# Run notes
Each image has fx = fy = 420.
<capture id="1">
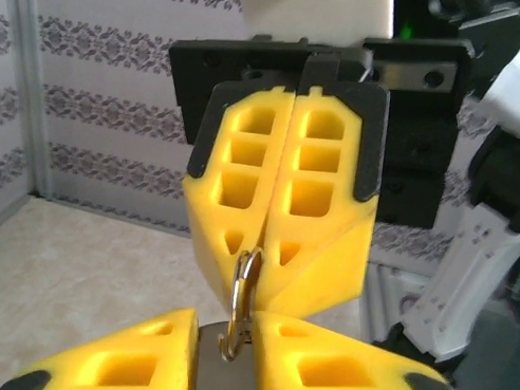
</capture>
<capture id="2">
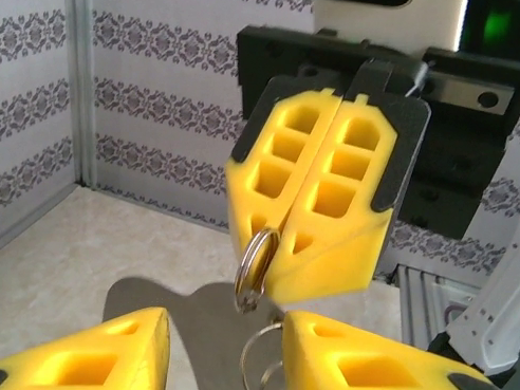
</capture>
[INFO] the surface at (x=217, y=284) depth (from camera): 74 cm
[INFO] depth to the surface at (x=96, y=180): 98 cm
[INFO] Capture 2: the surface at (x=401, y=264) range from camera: 88 cm
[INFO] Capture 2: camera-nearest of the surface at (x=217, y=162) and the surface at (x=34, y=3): the surface at (x=34, y=3)
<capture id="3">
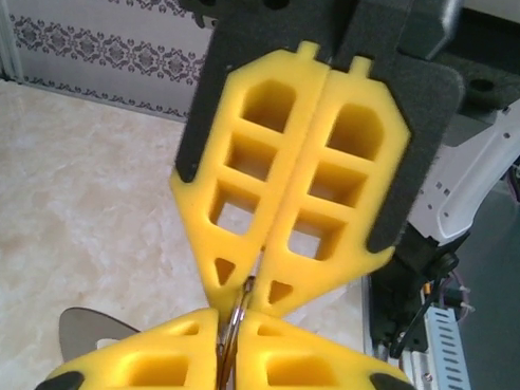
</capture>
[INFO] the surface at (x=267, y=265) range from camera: 9 cm
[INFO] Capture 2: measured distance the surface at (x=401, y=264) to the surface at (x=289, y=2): 55 cm
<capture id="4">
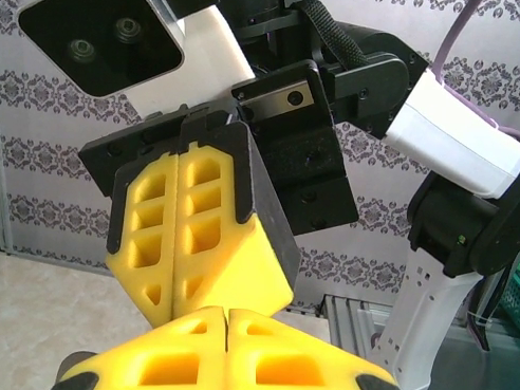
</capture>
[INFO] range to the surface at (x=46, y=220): 87 cm
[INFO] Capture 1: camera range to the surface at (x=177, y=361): 7 cm
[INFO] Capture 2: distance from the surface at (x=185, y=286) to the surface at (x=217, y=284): 6 cm
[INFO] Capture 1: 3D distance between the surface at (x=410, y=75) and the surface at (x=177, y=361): 12 cm
